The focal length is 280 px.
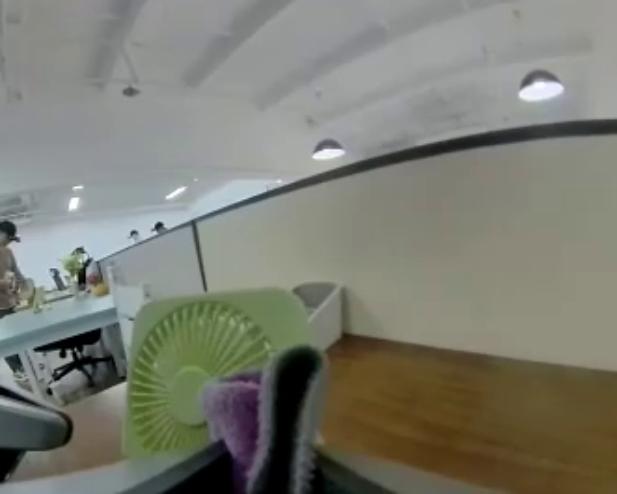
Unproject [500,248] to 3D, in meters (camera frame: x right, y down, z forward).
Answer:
(0.230, -0.005, 0.313)

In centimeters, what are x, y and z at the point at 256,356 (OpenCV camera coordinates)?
(-2.7, 5.8, 13.9)

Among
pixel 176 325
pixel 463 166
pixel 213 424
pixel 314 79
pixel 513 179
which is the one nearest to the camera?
pixel 213 424

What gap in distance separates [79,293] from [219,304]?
2.10 meters

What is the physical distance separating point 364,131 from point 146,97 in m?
4.14

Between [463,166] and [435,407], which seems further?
[463,166]

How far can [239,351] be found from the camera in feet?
0.47

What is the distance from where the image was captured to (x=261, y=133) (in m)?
5.01

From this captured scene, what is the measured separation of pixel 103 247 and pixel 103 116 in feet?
7.45

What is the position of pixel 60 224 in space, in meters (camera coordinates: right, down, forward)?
(-4.198, -0.570, 3.786)

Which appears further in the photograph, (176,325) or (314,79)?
(314,79)

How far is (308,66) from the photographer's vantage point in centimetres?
412.9

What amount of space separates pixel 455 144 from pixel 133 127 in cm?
452.2

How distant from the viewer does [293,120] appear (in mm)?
5429

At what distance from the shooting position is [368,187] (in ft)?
1.38

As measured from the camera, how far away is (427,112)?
5.26m

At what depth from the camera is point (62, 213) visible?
3815 mm

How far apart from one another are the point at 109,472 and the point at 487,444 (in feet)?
0.85

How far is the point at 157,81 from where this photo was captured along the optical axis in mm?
3513

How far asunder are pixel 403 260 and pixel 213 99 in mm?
4956

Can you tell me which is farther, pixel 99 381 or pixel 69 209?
pixel 69 209

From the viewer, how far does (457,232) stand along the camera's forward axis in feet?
1.13

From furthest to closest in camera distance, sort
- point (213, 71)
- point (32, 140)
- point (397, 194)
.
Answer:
point (213, 71), point (32, 140), point (397, 194)
